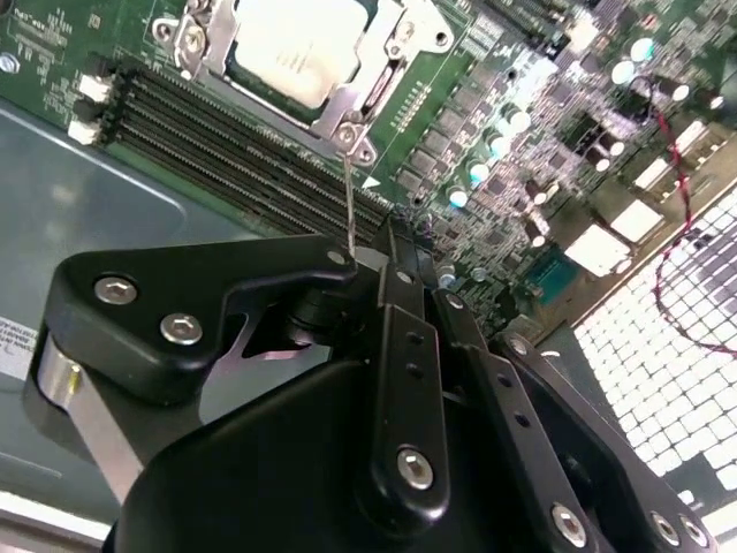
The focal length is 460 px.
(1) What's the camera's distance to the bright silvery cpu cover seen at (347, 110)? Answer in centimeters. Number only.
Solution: 18.7
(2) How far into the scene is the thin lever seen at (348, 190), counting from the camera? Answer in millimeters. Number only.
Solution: 209
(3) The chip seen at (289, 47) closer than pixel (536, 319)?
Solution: yes
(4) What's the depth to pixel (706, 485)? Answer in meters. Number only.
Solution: 0.130
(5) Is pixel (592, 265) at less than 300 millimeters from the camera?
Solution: yes
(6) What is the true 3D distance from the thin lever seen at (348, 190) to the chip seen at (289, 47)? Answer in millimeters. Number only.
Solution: 63
